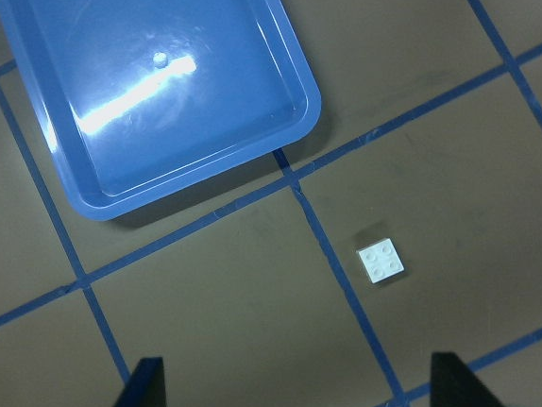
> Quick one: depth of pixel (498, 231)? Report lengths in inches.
The depth is 16.7 in.
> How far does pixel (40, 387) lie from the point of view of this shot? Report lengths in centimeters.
Looks like 45.3 cm.
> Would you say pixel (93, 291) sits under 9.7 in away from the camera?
No
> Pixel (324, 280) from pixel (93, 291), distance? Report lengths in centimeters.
Looks like 23.8 cm.
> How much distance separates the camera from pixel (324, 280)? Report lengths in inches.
Somewhere near 17.2 in.
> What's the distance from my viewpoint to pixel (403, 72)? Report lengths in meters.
Approximately 0.440 m.
